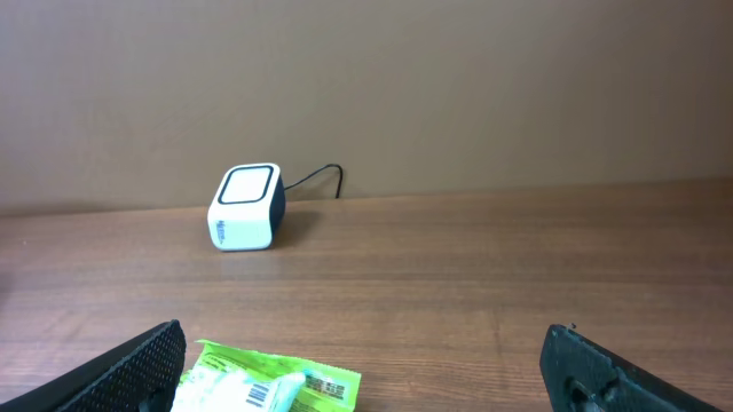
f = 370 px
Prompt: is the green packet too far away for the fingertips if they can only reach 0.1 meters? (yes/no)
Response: Yes.

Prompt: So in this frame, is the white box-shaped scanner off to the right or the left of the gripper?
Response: Left.

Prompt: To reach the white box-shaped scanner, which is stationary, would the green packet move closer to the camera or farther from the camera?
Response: Farther.

